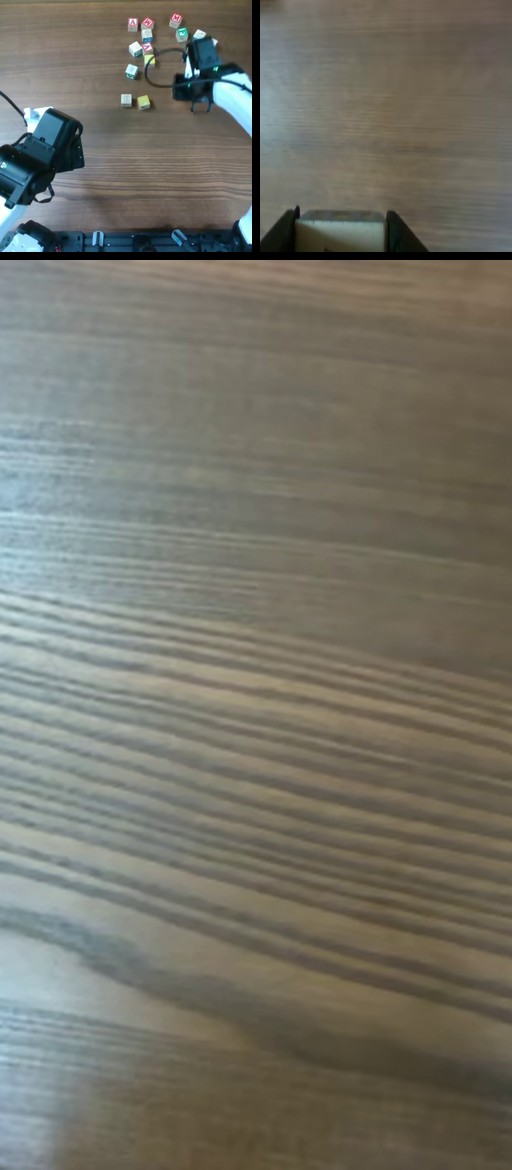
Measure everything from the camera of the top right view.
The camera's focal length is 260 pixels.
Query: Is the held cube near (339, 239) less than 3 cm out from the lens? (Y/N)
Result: N
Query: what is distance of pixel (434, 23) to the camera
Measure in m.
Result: 0.137 m
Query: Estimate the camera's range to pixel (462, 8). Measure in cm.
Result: 13.6 cm
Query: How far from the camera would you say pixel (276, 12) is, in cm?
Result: 13.9 cm
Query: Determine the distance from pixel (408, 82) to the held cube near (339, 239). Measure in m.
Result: 0.090 m
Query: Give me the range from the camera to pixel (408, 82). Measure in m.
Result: 0.140 m
